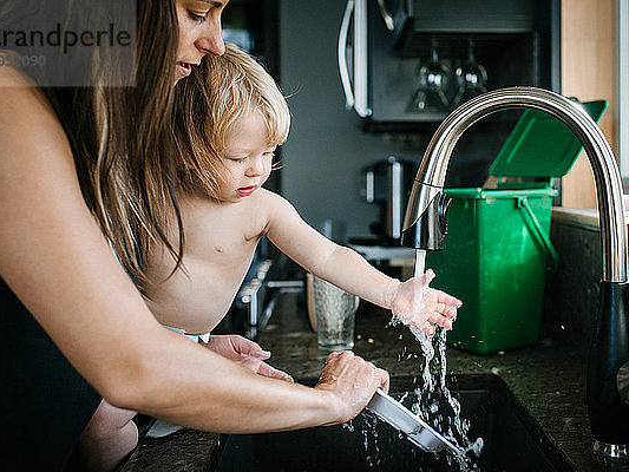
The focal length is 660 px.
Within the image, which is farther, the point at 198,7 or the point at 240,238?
the point at 240,238

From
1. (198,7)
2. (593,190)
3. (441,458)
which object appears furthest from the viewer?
(593,190)

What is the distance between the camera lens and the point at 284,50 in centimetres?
321

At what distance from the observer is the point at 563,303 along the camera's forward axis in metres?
1.45

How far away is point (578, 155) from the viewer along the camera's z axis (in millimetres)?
1507

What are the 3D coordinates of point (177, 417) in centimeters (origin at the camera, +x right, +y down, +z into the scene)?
(-13, 17, 61)

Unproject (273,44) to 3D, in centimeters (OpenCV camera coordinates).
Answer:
(-21, -98, 336)

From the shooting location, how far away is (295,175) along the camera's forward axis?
10.7ft

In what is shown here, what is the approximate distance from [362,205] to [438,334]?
1901mm

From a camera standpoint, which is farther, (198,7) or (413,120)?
(413,120)

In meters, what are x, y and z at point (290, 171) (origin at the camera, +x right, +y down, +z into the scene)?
(-0.12, -0.32, 3.26)

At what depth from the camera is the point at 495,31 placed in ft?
5.94

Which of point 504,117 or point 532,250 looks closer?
point 532,250

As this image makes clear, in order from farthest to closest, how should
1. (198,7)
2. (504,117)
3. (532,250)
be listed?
(504,117), (532,250), (198,7)

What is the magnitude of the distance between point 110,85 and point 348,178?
2586 mm

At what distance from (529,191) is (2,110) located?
998 millimetres

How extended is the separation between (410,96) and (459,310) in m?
1.69

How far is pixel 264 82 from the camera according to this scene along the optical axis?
110cm

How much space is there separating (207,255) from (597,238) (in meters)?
0.74

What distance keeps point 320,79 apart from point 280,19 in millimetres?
351

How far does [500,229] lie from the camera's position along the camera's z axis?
1.27 metres

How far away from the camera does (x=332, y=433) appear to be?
3.81ft

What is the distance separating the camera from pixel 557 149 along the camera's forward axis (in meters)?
1.43
